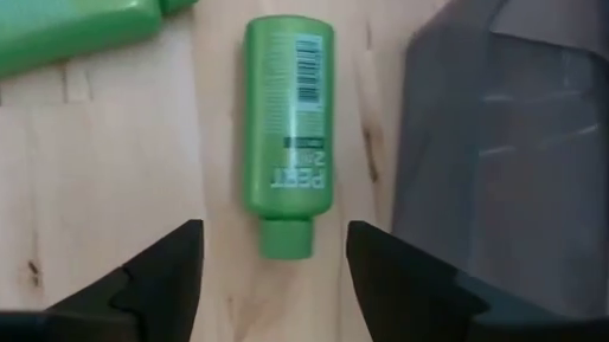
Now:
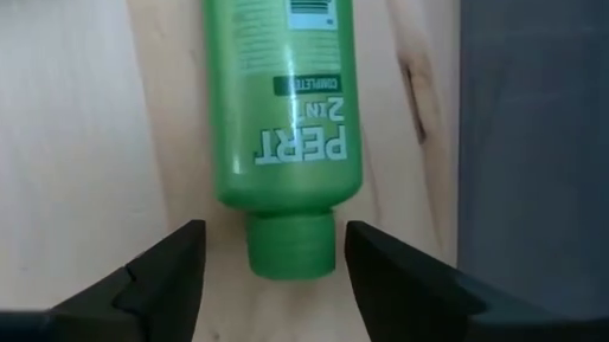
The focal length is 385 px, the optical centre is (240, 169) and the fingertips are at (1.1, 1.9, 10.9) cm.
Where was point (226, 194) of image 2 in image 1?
[249, 203]
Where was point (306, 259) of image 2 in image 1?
[293, 248]
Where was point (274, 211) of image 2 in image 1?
[275, 216]
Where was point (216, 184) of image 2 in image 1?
[243, 196]
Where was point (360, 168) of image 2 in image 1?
[332, 194]
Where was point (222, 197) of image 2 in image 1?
[246, 205]
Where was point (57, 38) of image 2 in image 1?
[148, 98]
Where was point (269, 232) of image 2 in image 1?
[271, 229]
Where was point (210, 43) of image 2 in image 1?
[246, 112]
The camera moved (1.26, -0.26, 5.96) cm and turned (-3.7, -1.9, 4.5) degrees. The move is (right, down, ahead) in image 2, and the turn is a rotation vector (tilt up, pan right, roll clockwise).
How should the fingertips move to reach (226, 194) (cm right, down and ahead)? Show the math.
Same point in image 1: (249, 203)
Lens distortion: small
Without the rotation = (249, 203) rotated by (3.7, 1.9, -4.5) degrees = (263, 177)
Disparity in x = 263 - 226 = 37 px
Pixels from centre = 263 - 240 = 23 px
Depth = (focal length × move right - pixels from centre × move ahead) / disparity = (385 × 1.26 - 23 × 5.96) / 37 = (485.1 - 137.08) / 37 = 348.02 / 37 = 9.4 cm
Right of the camera = (x - centre x) × depth / focal length = (226 - 240) × 9.4 / 385 = -0.3 cm
Down from the camera = (y - centre y) × depth / focal length = (194 - 169) × 9.4 / 385 = 0.6 cm
From the fingertips = (right, down, depth) - fingertips = (-0.3, 0.6, 9.4) - (1.1, 1.9, 10.9) = (-1.4, -1.3, -1.5) cm
Between the fingers? maybe
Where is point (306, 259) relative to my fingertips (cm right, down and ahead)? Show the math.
Same point in image 1: (293, 248)
Lens distortion: small
Without the rotation = (293, 248) rotated by (3.7, 1.9, -4.5) degrees = (310, 218)
Disparity in y = 218 - 259 = -41 px
Pixels from centre = 218 - 169 = 49 px
Depth = (focal length × move down - pixels from centre × move ahead) / disparity = (385 × (-0.26) - 49 × 5.96) / (-41) = (-100.1 - 292.04) / (-41) = -392.14 / (-41) = 9.6 cm
Right of the camera = (x - centre x) × depth / focal length = (306 - 240) × 9.6 / 385 = 1.6 cm
Down from the camera = (y - centre y) × depth / focal length = (259 - 169) × 9.6 / 385 = 2.2 cm
From the fingertips = (right, down, depth) - fingertips = (1.6, 2.2, 9.6) - (1.1, 1.9, 10.9) = (0.5, 0.3, -1.3) cm
Between the fingers? yes
